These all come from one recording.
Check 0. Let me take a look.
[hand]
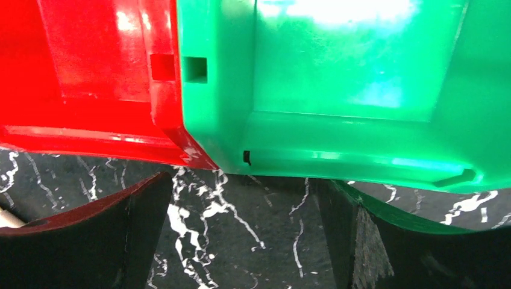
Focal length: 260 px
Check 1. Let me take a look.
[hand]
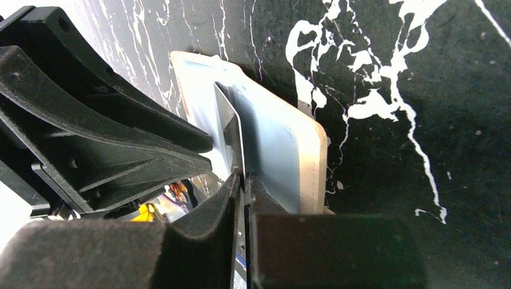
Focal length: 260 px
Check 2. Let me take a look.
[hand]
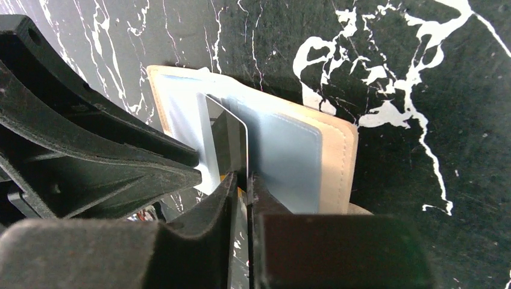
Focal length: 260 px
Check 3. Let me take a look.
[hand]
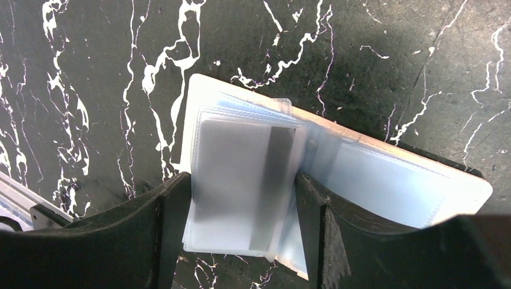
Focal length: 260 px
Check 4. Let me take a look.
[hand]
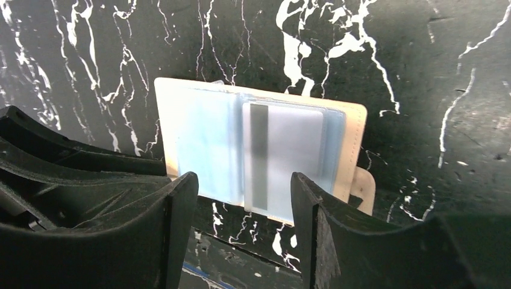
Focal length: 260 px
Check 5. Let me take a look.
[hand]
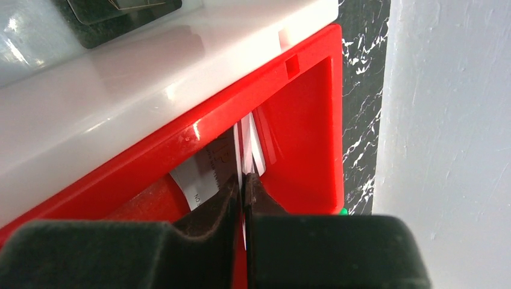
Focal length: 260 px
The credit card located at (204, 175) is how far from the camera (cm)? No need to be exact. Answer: 16 cm
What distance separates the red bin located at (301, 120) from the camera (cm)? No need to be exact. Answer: 14 cm
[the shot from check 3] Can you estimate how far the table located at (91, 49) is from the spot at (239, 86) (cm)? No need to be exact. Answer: 13 cm
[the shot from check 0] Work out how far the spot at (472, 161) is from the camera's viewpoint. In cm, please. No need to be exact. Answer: 11 cm
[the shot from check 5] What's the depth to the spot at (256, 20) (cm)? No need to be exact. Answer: 9 cm
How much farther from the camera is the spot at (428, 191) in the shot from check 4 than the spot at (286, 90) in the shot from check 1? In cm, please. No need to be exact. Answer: 3 cm
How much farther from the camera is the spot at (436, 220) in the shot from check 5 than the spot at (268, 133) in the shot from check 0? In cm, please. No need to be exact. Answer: 34 cm
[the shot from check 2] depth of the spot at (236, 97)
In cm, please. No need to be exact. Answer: 14 cm
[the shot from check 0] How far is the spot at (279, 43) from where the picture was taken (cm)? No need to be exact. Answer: 14 cm
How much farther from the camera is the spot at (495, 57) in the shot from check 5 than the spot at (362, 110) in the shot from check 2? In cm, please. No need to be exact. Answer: 18 cm
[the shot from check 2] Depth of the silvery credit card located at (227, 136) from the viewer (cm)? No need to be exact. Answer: 15 cm
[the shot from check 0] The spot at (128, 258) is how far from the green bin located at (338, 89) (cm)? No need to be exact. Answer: 13 cm
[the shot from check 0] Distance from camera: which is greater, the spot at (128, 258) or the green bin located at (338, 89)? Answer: the green bin located at (338, 89)
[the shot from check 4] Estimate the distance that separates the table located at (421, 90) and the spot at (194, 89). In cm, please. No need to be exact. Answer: 15 cm
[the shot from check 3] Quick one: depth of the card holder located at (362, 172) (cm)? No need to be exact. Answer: 14 cm
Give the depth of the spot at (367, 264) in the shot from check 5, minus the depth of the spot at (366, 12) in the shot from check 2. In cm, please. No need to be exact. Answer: -6 cm
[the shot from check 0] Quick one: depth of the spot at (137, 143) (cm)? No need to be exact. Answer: 13 cm
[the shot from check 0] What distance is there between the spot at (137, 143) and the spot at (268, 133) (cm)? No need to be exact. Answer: 6 cm
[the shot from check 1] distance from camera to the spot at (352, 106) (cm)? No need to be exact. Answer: 10 cm
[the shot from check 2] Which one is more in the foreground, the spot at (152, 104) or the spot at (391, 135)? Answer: the spot at (391, 135)
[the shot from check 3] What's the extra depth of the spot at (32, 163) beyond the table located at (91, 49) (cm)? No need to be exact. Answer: 10 cm
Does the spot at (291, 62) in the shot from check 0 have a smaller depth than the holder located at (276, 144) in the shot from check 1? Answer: no
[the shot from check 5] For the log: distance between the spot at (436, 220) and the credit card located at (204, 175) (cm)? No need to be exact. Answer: 48 cm
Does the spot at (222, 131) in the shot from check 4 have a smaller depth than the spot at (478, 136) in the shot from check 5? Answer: yes
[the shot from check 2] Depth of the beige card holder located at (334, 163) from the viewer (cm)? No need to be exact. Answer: 10 cm
